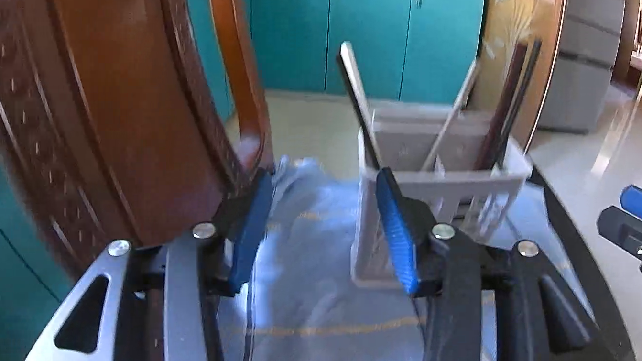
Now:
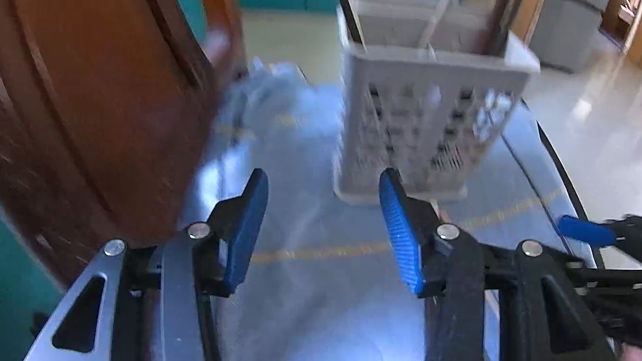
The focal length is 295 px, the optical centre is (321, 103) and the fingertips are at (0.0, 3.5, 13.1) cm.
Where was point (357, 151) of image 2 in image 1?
[372, 247]
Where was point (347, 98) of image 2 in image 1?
[364, 208]
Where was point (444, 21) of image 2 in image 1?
[450, 134]
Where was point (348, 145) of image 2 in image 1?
[364, 243]
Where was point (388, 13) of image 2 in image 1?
[400, 130]
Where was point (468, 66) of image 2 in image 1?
[466, 181]
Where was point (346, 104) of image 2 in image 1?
[363, 213]
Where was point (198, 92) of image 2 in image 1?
[232, 190]
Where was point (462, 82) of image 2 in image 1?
[462, 193]
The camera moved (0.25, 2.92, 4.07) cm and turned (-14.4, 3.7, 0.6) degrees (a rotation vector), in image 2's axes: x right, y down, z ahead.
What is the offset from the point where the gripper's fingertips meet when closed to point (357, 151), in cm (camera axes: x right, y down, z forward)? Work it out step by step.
Match in image 1: (372, 247)
Lens distortion: too large to triangulate
Depth by eye ~ 22.6 cm
Right of the camera = (x - centre x) * depth / focal length = (357 - 321) * 22.6 / 295 = 2.8 cm
Down from the camera = (y - centre y) * depth / focal length = (151 - 103) * 22.6 / 295 = 3.7 cm
From the fingertips = (right, down, depth) - fingertips = (2.8, 3.7, 22.6) - (0.0, 3.5, 13.1) = (2.8, 0.2, 9.5) cm
Between the fingers? no
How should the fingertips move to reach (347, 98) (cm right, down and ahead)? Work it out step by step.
Match in image 1: (364, 208)
Lens distortion: too large to triangulate
Depth by eye ~ 19.4 cm
Right of the camera = (x - centre x) * depth / focal length = (347 - 321) * 19.4 / 295 = 1.7 cm
Down from the camera = (y - centre y) * depth / focal length = (98 - 103) * 19.4 / 295 = -0.3 cm
From the fingertips = (right, down, depth) - fingertips = (1.7, -0.3, 19.4) - (0.0, 3.5, 13.1) = (1.7, -3.8, 6.3) cm
Between the fingers? no
